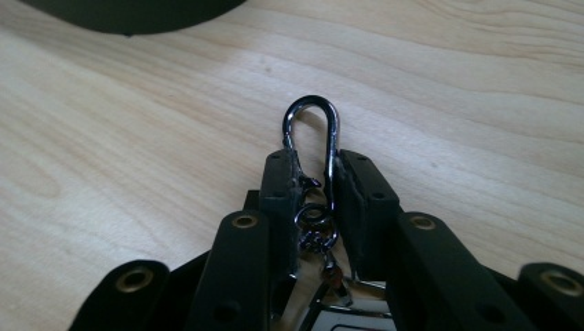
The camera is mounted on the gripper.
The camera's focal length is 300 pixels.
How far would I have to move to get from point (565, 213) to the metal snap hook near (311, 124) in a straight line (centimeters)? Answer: 9.9
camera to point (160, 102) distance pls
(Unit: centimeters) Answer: 11.7
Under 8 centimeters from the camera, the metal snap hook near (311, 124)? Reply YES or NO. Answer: NO
